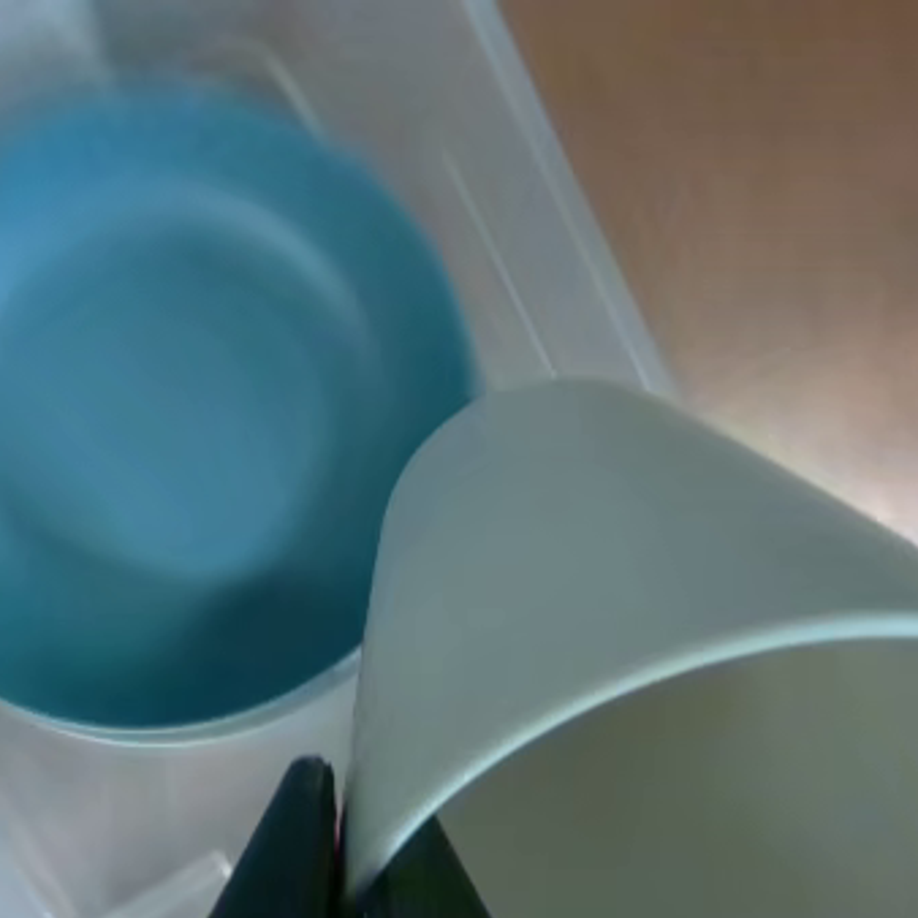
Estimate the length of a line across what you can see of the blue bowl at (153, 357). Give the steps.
Physical size ≈ 20.5 cm
Edge pixels: (3, 699), (269, 116)
Size in the image = √((269 - 3)² + (699 - 116)²) = 641 px
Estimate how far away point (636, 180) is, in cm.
38.8
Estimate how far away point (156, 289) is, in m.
0.316
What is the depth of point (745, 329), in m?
0.402
